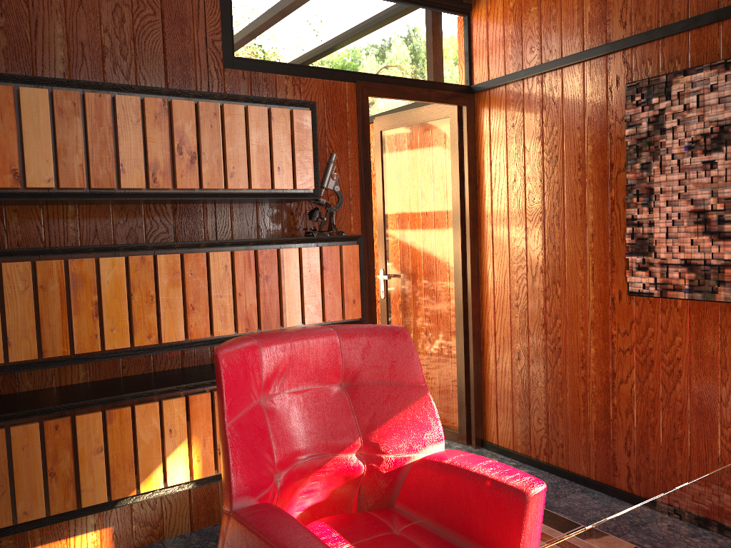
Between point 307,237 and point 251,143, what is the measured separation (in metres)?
0.43

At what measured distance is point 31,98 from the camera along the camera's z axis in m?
1.97

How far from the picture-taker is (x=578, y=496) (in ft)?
9.28

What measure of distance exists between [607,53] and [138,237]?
2077 millimetres

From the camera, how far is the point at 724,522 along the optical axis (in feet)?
3.97

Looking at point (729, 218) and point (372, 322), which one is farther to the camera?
point (372, 322)

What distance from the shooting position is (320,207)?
2907 millimetres

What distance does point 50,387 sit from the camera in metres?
2.32

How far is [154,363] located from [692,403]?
2134mm

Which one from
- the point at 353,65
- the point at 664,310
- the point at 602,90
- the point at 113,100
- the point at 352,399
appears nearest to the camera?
the point at 352,399

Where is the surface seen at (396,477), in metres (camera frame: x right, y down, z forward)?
(0.08, 0.55, 1.70)

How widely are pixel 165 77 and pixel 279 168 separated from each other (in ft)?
1.94

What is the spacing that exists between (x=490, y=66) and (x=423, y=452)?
7.50 ft

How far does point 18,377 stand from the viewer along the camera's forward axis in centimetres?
226

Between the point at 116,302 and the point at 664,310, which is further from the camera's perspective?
the point at 664,310

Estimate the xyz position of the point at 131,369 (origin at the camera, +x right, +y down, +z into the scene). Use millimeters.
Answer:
(-914, 376, 2476)

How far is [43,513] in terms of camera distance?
2034 millimetres

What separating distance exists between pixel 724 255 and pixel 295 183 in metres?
1.61

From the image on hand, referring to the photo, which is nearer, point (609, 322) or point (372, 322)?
point (609, 322)

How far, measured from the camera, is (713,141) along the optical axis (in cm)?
229

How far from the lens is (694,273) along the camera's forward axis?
7.81 ft

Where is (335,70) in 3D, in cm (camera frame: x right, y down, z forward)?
(-14, -95, 294)

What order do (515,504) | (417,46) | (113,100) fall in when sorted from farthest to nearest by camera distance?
(417,46) > (113,100) > (515,504)
